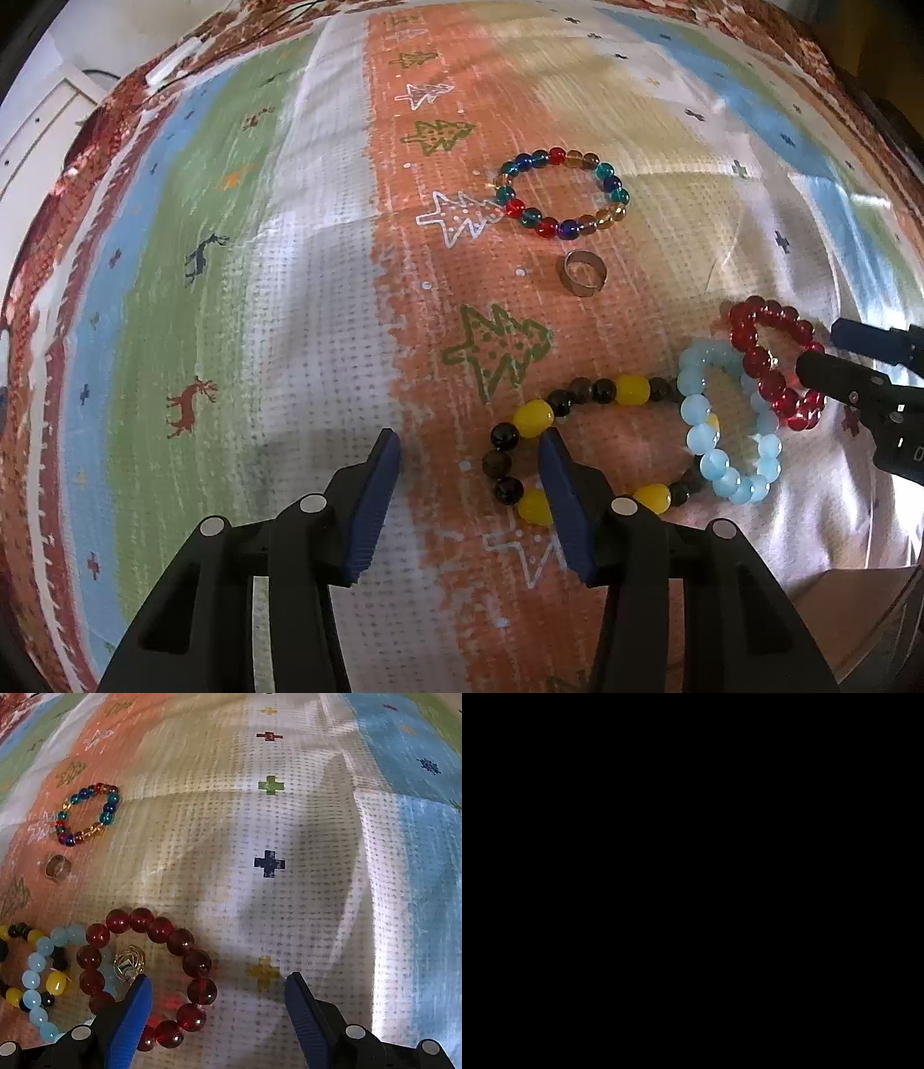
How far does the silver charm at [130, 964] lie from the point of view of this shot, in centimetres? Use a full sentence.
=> The distance between the lens and the silver charm at [130, 964] is 12.9 centimeters.
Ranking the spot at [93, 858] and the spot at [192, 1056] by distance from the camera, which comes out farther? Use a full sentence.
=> Measured from the camera, the farther of the spot at [93, 858] and the spot at [192, 1056] is the spot at [93, 858].
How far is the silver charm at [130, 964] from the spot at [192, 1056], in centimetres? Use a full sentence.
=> The actual distance between the silver charm at [130, 964] and the spot at [192, 1056] is close to 5.7 centimeters.
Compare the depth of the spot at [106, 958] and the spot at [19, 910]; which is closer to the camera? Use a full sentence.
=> The spot at [106, 958] and the spot at [19, 910] differ in depth, and the closer of them is the spot at [106, 958].
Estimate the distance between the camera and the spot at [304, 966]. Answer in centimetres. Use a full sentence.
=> Looking through the camera, the spot at [304, 966] is about 11.6 centimeters away.
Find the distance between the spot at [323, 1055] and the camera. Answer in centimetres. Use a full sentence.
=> In camera coordinates, the spot at [323, 1055] has a depth of 6.6 centimeters.
